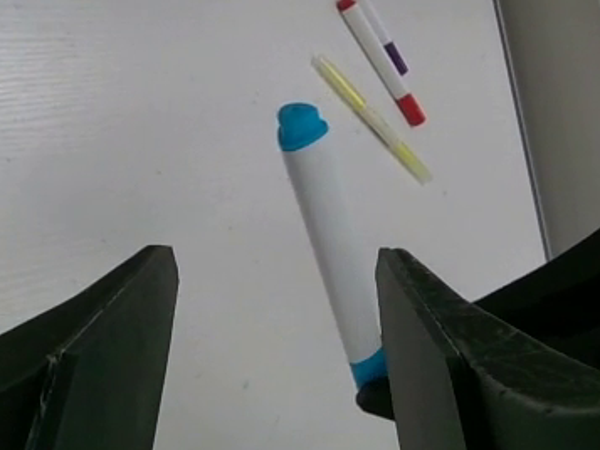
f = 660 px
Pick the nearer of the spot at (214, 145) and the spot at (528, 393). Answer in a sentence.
The nearer one is the spot at (528, 393).
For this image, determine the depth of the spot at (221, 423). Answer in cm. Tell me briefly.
Looks like 36.7 cm.
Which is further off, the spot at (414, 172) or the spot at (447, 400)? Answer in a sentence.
The more distant is the spot at (414, 172).
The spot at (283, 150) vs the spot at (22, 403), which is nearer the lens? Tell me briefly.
Should be the spot at (22, 403).
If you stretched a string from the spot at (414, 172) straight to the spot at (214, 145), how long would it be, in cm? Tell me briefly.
20.7 cm or so.
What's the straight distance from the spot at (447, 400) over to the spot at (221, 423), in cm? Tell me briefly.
Looks like 30.4 cm.
